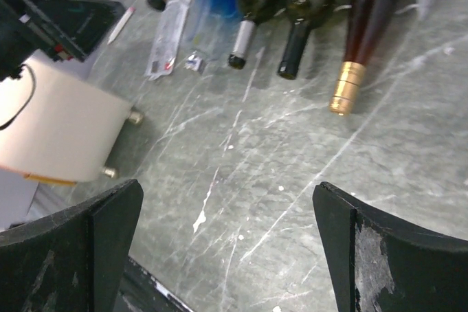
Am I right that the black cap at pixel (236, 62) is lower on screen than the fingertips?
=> no
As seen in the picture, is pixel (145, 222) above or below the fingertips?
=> below
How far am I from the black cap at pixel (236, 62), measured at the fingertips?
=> 34 centimetres
